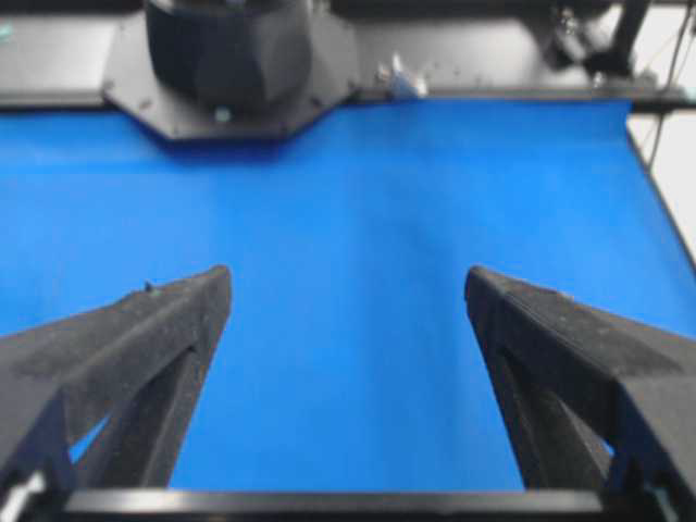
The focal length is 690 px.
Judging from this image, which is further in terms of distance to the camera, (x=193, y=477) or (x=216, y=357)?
(x=216, y=357)

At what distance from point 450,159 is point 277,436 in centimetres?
25.5

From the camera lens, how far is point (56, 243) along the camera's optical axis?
17.92 inches

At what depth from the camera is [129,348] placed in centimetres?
10.9

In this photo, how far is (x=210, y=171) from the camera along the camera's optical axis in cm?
50.1

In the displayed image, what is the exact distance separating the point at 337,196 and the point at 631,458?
0.413 metres

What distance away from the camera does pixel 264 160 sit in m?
0.511

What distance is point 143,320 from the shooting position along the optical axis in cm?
11.9

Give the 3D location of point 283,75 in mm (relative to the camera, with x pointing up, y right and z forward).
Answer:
(135, -40, 518)

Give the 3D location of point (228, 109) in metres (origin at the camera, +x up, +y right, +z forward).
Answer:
(0.109, -0.079, 0.512)

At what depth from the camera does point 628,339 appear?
0.106m

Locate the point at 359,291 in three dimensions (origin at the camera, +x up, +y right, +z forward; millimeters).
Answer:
(-23, 15, 443)

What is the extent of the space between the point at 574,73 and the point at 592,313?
537 mm

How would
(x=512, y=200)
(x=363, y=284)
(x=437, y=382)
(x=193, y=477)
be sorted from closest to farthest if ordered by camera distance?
1. (x=193, y=477)
2. (x=437, y=382)
3. (x=363, y=284)
4. (x=512, y=200)

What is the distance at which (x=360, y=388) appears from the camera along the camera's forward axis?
401mm

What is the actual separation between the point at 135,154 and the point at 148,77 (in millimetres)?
68

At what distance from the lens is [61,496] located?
8.9cm

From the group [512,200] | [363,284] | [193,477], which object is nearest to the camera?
[193,477]

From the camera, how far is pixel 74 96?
52.7 cm

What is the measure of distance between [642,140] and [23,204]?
0.468 meters

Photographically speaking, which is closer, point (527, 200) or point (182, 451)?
point (182, 451)

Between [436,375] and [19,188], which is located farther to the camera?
[19,188]

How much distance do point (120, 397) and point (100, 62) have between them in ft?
1.770
